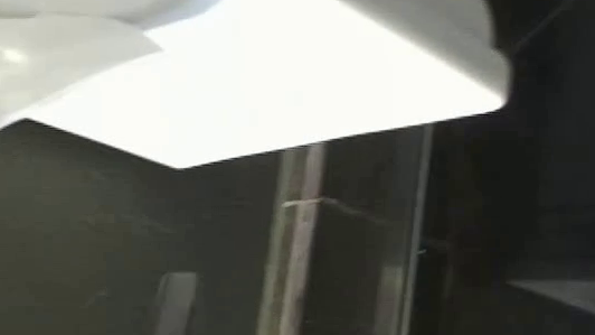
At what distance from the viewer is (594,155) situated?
611 mm

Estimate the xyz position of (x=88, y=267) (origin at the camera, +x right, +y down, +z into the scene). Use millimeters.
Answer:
(-112, 53, 434)

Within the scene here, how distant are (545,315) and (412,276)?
0.345 feet

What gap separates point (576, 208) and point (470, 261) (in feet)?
0.286

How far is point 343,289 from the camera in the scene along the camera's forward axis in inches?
21.73

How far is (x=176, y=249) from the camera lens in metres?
0.469

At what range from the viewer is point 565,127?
0.615 meters

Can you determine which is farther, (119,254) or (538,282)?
(538,282)

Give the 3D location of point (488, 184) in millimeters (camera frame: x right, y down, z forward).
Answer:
(141, 13, 613)

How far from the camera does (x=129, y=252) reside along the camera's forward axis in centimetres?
45.0

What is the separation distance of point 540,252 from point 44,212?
363 mm

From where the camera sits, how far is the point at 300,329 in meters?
0.525

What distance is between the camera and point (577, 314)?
60.1 centimetres

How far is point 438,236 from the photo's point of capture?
1.958 ft

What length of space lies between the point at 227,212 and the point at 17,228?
5.13 inches

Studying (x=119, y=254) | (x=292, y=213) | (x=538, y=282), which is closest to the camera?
(x=119, y=254)

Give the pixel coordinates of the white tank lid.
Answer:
[267,89]
